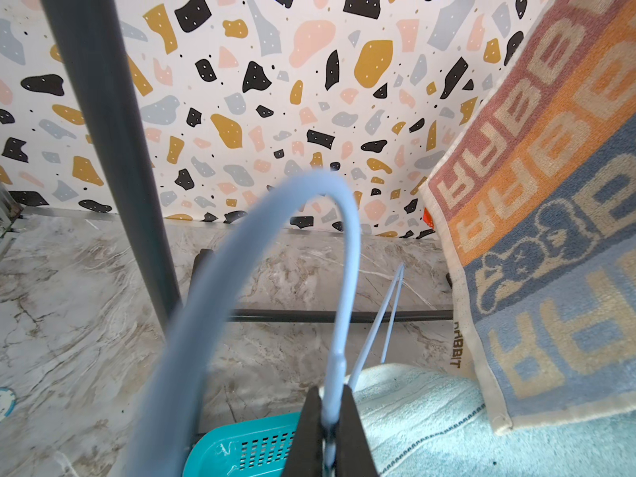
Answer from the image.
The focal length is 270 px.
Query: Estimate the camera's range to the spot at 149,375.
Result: About 365 mm from the camera.
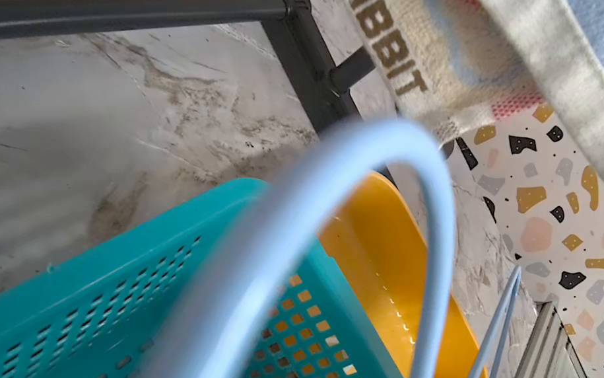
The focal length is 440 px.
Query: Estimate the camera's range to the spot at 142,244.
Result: About 205 mm from the camera.
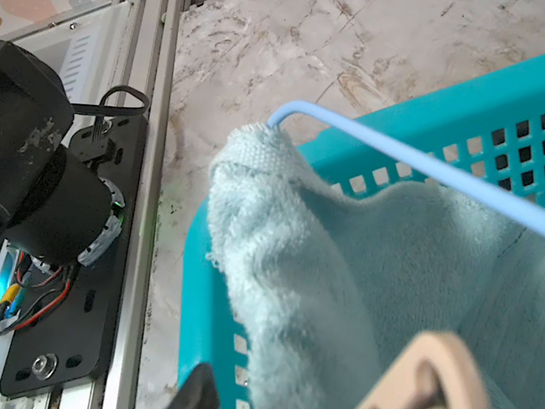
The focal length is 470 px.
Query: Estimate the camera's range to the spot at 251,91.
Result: About 394 mm from the camera.
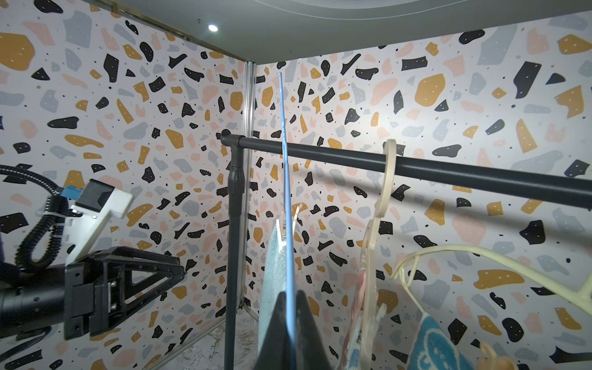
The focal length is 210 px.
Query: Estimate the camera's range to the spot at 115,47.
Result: About 515 mm from the camera.
